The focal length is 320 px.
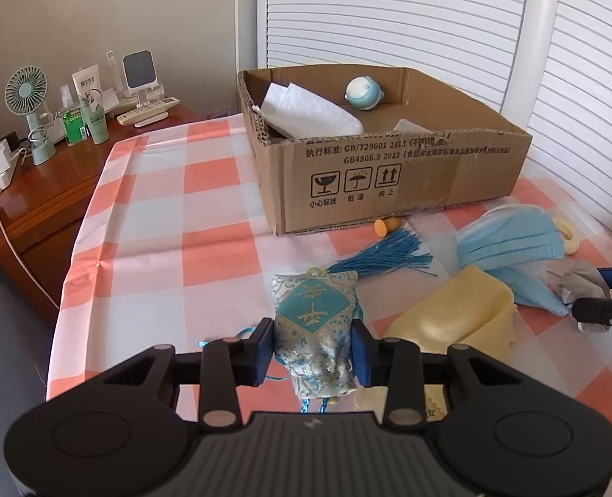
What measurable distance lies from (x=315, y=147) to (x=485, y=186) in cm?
17.8

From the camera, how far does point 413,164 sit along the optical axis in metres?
0.222

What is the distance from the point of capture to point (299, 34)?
70.8 centimetres

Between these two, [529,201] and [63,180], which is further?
[63,180]

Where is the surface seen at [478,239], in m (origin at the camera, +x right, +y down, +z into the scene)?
(0.123, -0.006, 0.203)

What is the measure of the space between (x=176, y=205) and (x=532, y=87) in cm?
51.5

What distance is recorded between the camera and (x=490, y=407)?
5.6 cm

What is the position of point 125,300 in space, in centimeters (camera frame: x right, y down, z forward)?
(-12.4, 3.5, 19.0)

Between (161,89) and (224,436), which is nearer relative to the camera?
(224,436)

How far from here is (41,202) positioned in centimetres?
36.8

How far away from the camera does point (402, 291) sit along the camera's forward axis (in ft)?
0.678

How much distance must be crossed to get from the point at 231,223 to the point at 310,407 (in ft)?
0.520

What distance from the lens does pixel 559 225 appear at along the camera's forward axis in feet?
0.814

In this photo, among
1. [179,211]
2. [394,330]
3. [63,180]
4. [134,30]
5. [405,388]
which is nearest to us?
[405,388]

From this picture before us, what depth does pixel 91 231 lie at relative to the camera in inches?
9.45

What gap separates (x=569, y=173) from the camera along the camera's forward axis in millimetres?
361

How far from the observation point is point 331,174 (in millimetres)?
209

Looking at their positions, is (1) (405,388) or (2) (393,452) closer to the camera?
(2) (393,452)

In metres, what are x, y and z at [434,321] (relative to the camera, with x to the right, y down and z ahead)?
(0.078, 0.045, 0.179)

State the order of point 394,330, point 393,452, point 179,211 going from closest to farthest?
point 393,452 < point 394,330 < point 179,211

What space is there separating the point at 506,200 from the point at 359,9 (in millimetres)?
546

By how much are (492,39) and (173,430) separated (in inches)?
24.28

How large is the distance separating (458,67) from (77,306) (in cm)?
64.5
